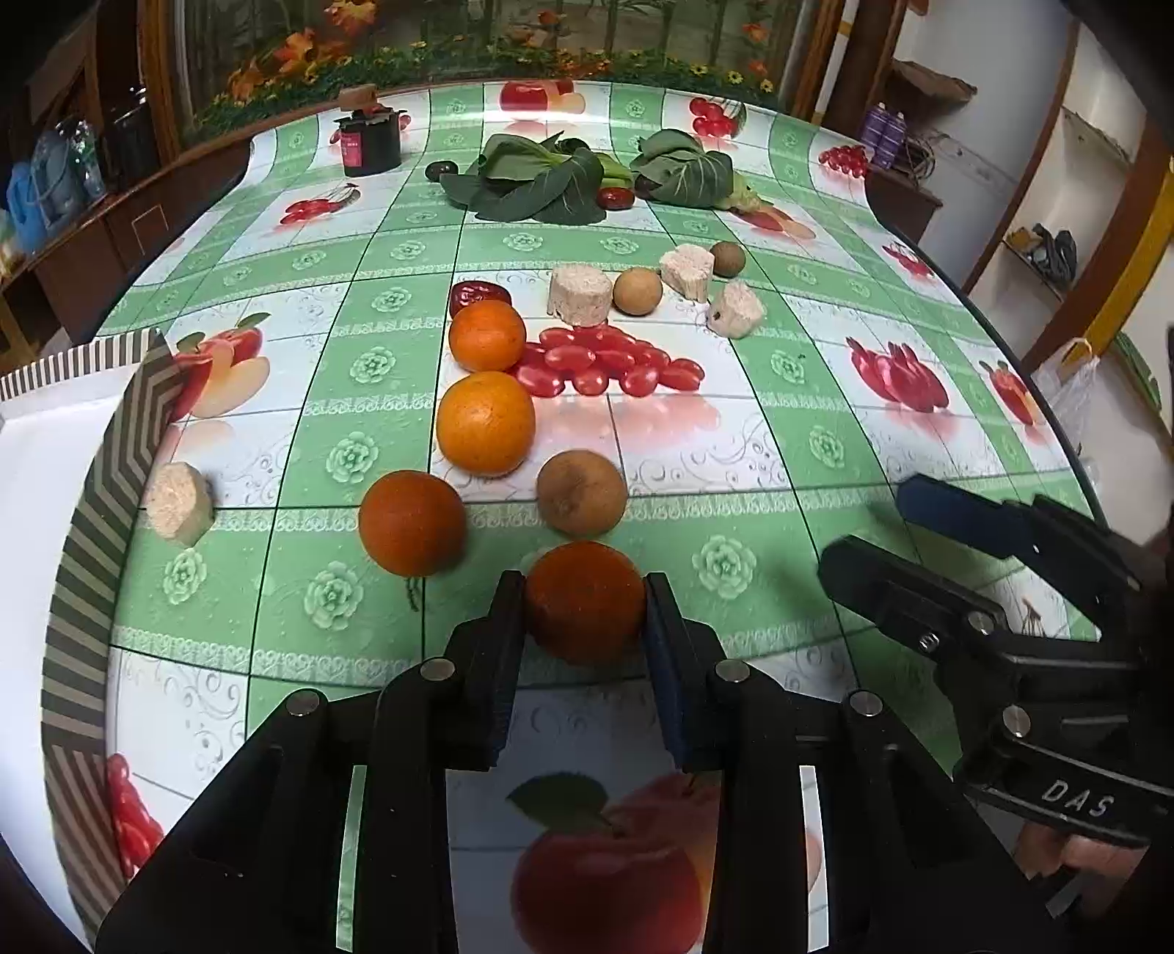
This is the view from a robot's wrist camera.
Q1. Teleop here, how wide is the round orange fruit at (486, 412) so I can set the jaws? In millimetres, please. Roughly is fine.
A1. 31 millimetres

Q2. Which lies at a shorter distance from the camera: the round orange fruit at (486, 412) or the firm orange at (486, 336)?
A2. The round orange fruit

